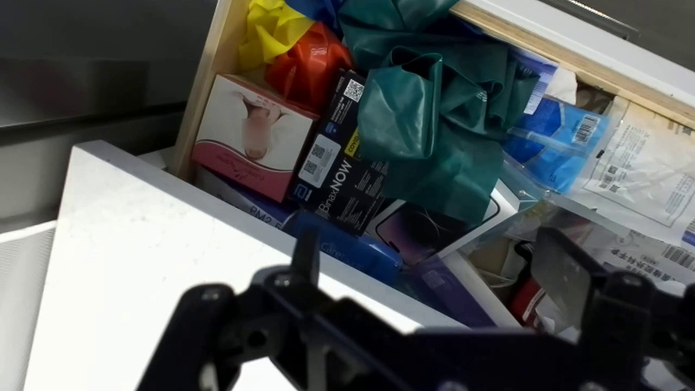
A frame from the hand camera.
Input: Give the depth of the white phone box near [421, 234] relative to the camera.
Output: 51.5 cm
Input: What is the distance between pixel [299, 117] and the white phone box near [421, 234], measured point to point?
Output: 21.4 cm
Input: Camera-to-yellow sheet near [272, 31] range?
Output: 49.4 cm
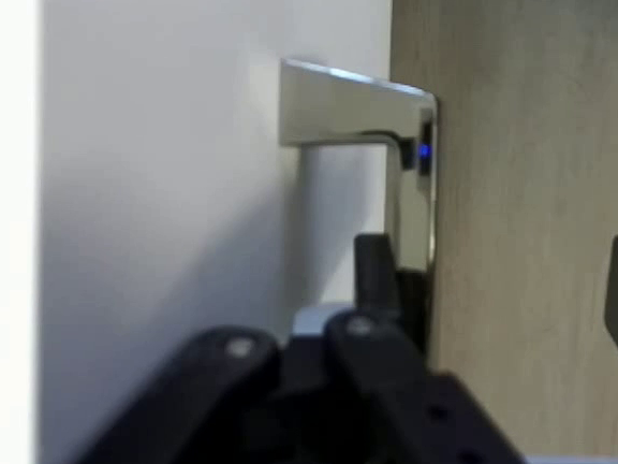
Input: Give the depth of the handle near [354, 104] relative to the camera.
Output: 16.7 cm
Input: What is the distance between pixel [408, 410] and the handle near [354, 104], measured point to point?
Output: 8.6 cm
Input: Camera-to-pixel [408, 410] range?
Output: 9.6 cm
